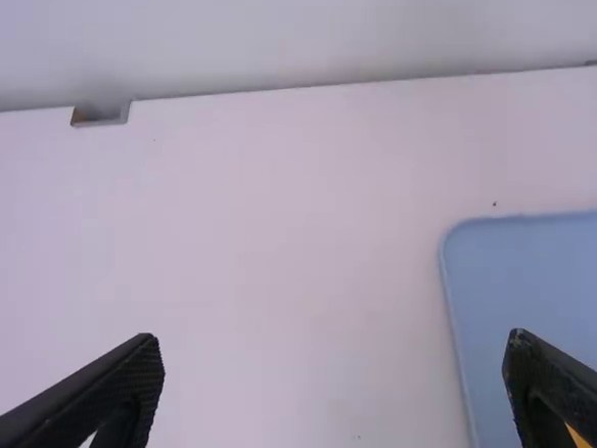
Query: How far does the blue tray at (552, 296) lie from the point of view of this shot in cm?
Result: 33.8 cm
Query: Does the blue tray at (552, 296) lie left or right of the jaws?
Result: Right
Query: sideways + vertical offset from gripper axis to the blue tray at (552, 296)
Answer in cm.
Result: Right 18.9 cm and down 14.3 cm
